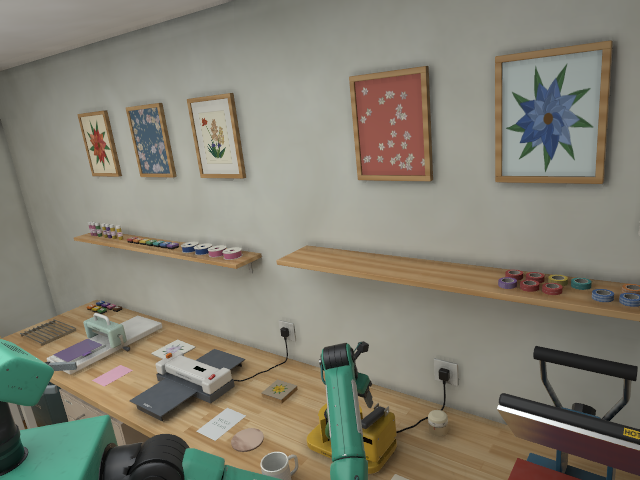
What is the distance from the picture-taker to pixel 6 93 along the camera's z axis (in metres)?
2.956

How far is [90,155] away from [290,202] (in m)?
1.369

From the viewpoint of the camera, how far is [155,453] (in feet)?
2.904

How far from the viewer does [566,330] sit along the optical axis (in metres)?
1.349

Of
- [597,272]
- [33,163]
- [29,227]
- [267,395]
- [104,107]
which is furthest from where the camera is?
[29,227]

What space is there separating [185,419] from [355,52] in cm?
141.0

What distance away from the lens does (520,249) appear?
1.359 m

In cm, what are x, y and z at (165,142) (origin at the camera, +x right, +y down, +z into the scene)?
(-69.1, -43.6, 213.4)

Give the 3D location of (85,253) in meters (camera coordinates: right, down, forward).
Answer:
(-1.453, 0.084, 2.956)

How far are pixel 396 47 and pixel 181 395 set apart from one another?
1.456m

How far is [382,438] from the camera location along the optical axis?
4.645 feet

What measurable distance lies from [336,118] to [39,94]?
2044 millimetres

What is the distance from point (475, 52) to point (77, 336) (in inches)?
92.92

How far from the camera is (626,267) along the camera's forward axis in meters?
1.213

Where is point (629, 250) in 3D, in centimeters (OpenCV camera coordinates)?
(77.7, 2.6, 119.8)

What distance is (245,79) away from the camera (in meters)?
1.779

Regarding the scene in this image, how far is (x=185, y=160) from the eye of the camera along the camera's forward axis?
2.123 m

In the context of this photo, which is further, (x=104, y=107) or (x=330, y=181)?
(x=104, y=107)

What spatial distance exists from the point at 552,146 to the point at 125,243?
6.529 feet

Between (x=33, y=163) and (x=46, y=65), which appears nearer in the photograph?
(x=46, y=65)

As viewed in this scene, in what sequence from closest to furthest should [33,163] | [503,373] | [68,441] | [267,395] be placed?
[68,441]
[503,373]
[267,395]
[33,163]

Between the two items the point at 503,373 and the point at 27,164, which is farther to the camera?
the point at 27,164

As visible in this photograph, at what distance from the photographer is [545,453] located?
4.642 ft
